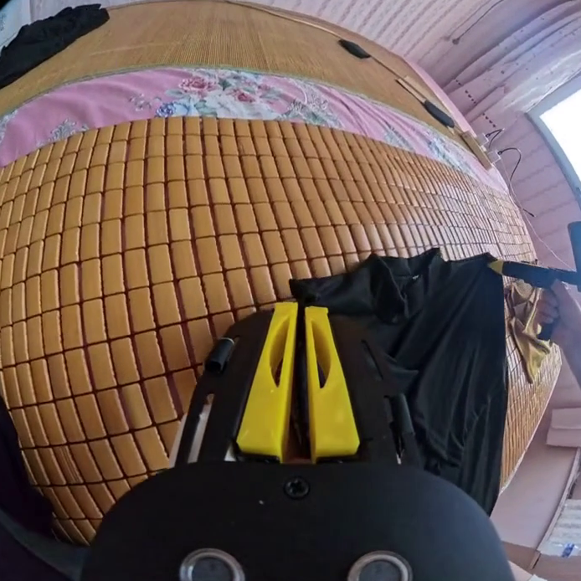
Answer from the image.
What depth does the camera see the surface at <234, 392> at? Close to 7.3 cm.
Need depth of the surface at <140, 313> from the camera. I'd say 18.4 cm.
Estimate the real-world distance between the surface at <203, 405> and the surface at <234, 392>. roughly 1.1 cm
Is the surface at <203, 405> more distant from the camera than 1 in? yep
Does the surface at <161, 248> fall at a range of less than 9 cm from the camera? nope
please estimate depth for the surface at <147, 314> Looks like 18.6 cm.
